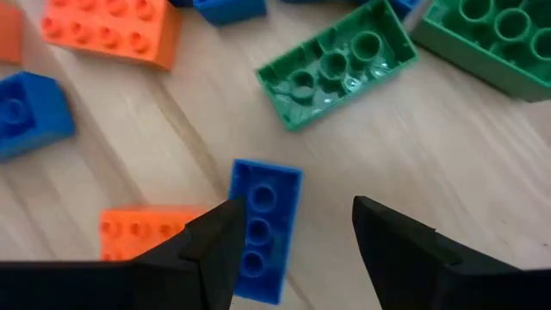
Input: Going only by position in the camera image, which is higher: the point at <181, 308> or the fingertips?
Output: the fingertips
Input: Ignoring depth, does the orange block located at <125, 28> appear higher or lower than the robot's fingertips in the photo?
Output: higher
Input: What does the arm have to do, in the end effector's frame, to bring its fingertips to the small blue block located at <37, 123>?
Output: left 13.3cm, up 2.2cm, forward 4.2cm
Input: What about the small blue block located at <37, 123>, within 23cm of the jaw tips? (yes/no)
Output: yes
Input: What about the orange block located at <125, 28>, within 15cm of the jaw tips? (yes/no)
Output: yes
